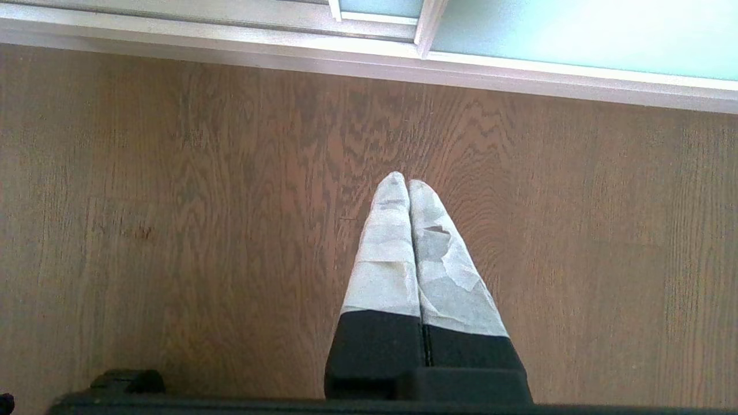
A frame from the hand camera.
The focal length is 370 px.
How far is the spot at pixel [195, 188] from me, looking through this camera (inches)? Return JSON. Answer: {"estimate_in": 21.8}
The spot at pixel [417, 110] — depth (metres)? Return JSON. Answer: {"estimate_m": 0.554}
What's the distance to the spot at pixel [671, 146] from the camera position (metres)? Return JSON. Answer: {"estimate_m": 0.568}
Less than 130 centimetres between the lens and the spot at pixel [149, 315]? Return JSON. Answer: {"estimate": true}
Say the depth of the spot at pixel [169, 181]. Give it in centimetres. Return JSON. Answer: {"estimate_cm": 55.2}
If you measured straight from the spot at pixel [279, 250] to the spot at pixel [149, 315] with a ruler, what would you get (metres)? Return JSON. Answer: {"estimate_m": 0.222}
